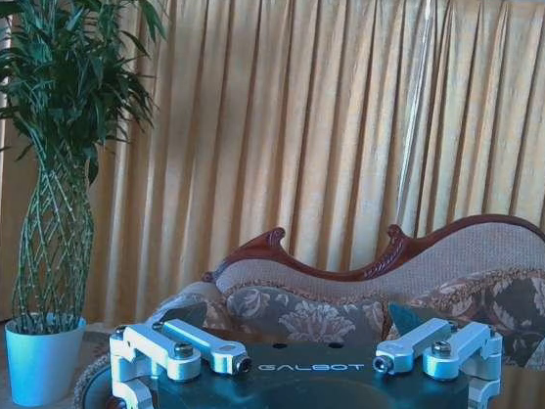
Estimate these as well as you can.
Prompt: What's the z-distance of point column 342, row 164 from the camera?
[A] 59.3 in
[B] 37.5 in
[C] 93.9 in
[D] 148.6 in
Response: [C]

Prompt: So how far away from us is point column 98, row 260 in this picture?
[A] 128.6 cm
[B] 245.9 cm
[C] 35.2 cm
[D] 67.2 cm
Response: [B]

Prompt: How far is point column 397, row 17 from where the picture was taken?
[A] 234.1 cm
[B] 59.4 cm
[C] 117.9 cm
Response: [A]

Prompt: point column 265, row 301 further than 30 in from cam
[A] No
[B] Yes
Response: [B]

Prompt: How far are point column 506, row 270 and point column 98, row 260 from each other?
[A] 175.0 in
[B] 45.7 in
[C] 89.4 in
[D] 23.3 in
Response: [C]

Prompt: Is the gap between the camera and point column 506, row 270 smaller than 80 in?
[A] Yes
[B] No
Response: [A]

